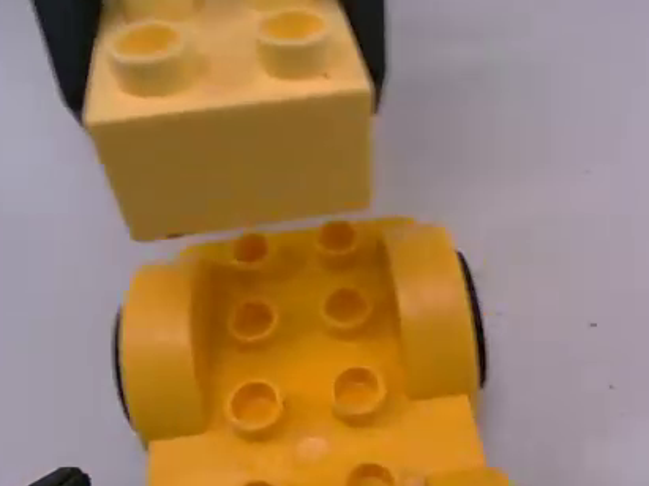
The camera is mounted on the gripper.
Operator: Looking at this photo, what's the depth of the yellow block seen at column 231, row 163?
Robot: Maybe 0.077 metres.
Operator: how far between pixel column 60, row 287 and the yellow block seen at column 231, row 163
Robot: Roughly 0.092 metres.
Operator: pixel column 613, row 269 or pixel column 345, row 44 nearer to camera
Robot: Pixel column 345, row 44 is closest.
